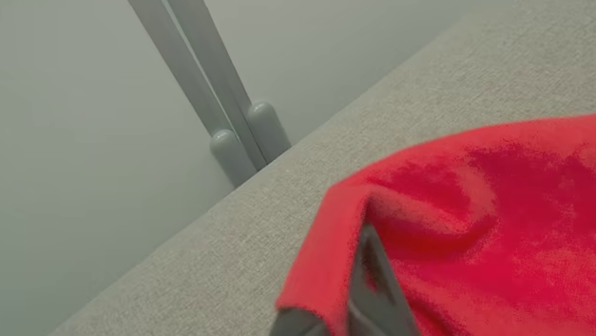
**If I'm looking through this camera, how far away is the spot at (160,299), in metres? Reply in plain English.**
It's 0.303 m away.

**The spot at (386,105) vs the spot at (376,5), which is nearer the lens? Reply in plain English.**
Going with the spot at (386,105).

**If I drew a straight line from the spot at (386,105) to the spot at (195,143), how long would it be, in metres? Reply in plain English.**
roughly 0.319 m

**What's the distance from my viewpoint to the spot at (252,296), in metres? Reply in plain English.**
Roughly 0.276 m.

**What's the camera's distance to the spot at (83,208), in metres? Reply in plain English.**
Depth: 0.576 m.

**how far between the spot at (160,299) and the spot at (376,5)
Use metres. Reply in plain English.**
About 0.578 m, straight-line.

**Let me check the distance from the spot at (83,208) to the spot at (474,32). Use metres. Reply in plain English.**
Best guess: 0.482 m.

**Between the spot at (474,32) and the spot at (195,143), which is at greater depth? Reply in plain English.**
the spot at (195,143)

